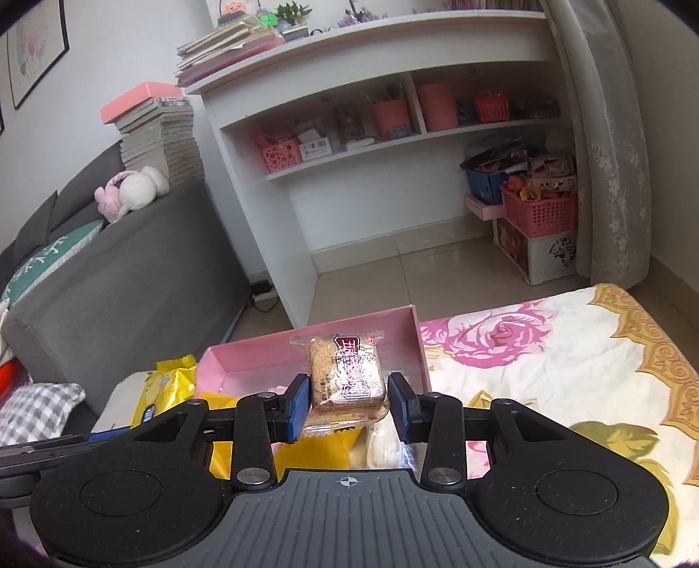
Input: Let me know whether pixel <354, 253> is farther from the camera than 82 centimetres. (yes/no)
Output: yes
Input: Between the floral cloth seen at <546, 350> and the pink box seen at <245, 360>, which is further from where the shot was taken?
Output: the pink box
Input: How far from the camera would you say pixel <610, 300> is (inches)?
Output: around 11.7 inches
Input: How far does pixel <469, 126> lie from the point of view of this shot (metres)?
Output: around 0.796 metres
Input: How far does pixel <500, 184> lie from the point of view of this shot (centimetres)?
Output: around 86.3 centimetres
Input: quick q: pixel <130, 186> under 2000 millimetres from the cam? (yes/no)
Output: yes
